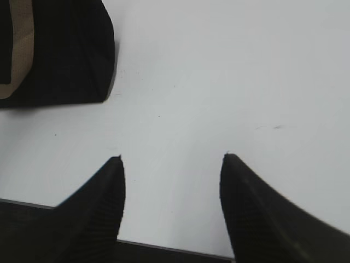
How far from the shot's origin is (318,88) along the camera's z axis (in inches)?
15.61

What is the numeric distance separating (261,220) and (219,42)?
0.428 metres

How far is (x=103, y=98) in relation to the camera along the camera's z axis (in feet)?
1.342

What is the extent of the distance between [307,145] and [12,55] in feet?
1.287

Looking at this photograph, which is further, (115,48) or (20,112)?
(115,48)

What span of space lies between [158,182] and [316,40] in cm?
35.2

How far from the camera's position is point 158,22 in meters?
0.509

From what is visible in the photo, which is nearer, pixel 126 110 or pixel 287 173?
pixel 287 173

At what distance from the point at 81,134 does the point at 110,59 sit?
0.114 meters

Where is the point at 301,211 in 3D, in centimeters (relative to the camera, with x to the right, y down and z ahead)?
(3.6, 2.6, 7.8)

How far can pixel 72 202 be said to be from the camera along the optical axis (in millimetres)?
81

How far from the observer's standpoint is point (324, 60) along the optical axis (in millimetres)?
426

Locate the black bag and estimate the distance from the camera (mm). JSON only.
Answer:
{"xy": [65, 49], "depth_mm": 352}

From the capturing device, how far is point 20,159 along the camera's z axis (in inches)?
14.46

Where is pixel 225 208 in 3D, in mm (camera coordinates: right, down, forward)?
(21, 37, 114)

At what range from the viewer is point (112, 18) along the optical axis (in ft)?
1.725

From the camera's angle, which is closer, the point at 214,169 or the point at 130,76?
the point at 214,169

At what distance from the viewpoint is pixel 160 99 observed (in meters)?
0.406
